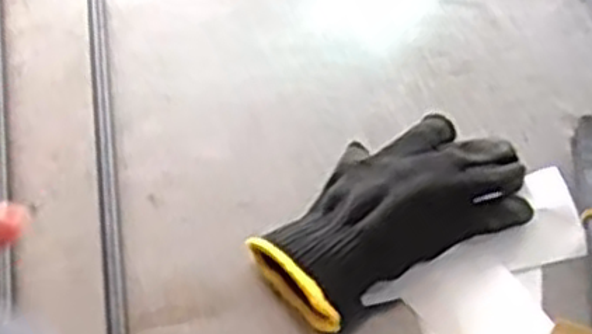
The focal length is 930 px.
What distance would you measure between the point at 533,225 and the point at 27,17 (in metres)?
0.417

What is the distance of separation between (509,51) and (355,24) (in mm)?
120

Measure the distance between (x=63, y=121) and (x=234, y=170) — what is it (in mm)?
131

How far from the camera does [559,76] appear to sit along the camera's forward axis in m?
0.701

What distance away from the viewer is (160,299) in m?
0.588

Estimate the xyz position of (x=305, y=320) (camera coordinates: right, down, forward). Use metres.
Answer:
(0.006, 0.097, 0.579)

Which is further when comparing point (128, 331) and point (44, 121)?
point (44, 121)

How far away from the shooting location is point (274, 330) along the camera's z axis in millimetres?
575

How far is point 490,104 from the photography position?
0.687 m

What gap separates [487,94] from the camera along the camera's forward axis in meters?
0.691

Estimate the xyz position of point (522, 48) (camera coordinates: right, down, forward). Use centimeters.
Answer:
(17.5, -9.1, 71.8)

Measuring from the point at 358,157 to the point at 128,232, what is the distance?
0.163 meters

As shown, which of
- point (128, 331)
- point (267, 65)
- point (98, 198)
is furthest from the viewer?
point (267, 65)

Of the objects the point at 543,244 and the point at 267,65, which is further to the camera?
the point at 267,65

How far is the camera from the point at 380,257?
1.899 feet

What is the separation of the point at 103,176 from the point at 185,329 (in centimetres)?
13.1

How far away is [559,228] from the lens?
0.615 meters

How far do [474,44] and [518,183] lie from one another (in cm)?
14.2

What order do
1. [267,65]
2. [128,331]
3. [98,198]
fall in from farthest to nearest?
[267,65], [98,198], [128,331]

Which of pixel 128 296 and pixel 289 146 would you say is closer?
pixel 128 296

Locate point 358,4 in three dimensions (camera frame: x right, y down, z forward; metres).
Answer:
(0.049, -0.127, 0.730)

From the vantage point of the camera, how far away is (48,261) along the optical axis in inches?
24.08

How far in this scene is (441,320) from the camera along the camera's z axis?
57.2cm
